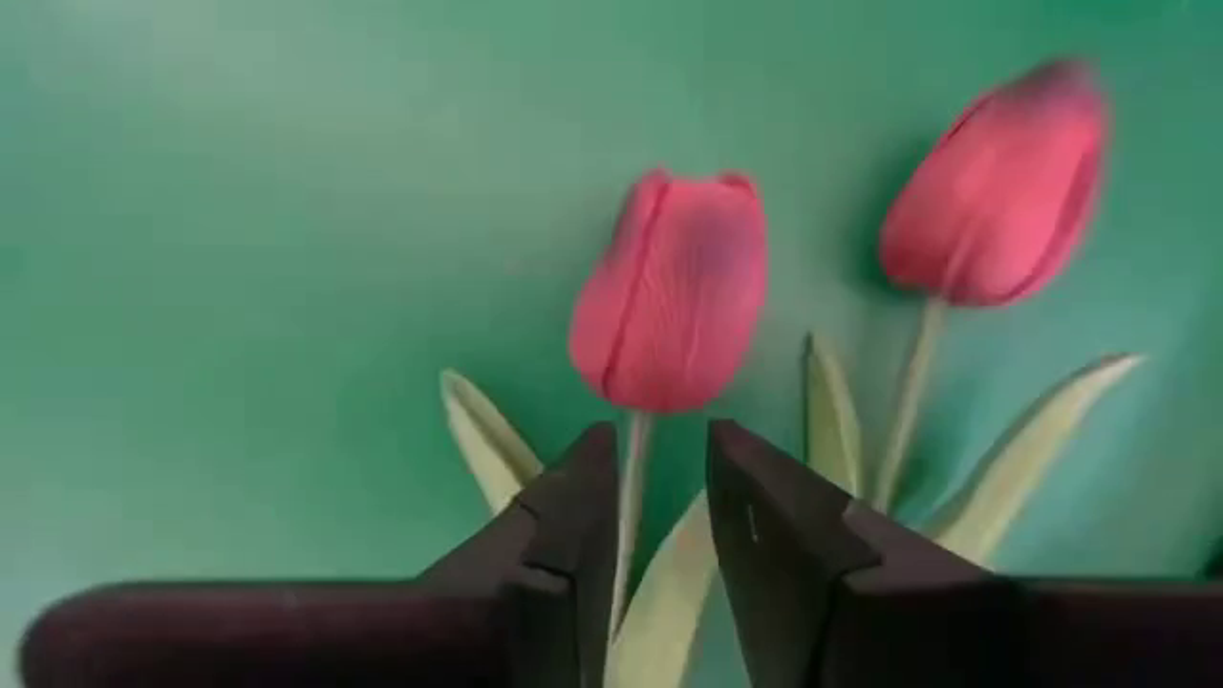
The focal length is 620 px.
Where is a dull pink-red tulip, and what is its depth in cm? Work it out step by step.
Location: (673, 293)
Endpoints: (606, 254), (753, 326)
Size in the image = sqrt((753 - 606)^2 + (326 - 254)^2) = 164 px
Real size: about 2.8 cm
Depth = focal length * real size / size in the image = 620 * 2.8 / 164 = 10.6 cm
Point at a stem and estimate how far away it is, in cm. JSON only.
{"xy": [914, 379], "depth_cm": 14.0}
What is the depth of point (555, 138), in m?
0.134
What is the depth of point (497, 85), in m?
0.133
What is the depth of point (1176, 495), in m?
0.148
